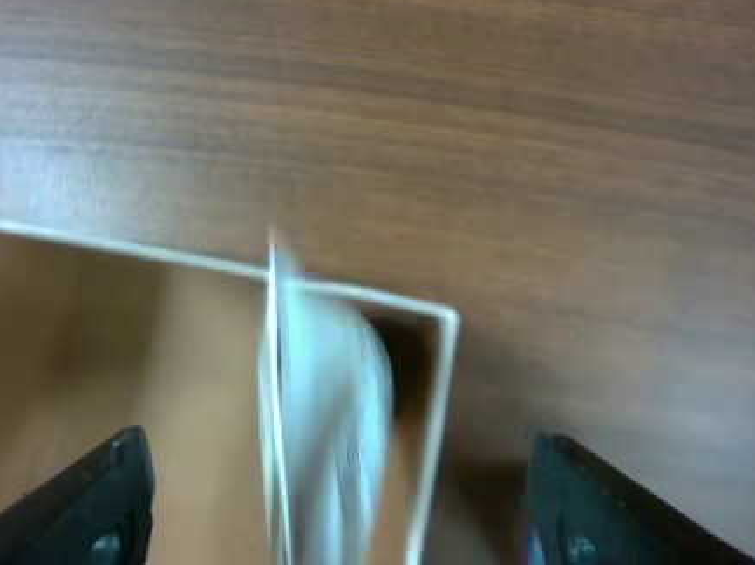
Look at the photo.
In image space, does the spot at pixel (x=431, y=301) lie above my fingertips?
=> Yep.
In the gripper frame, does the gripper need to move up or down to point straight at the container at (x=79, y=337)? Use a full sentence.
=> In the gripper's own frame, the vertical direction toward the container at (x=79, y=337) is down.
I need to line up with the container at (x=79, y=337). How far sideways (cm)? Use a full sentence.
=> Measured left/right from the fingertips, the container at (x=79, y=337) sits 14.5 centimetres left.
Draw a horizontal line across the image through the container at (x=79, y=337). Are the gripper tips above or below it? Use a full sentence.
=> The gripper tips appear below the container at (x=79, y=337) in the image.
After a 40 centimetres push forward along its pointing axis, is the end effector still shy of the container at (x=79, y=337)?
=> Nope.
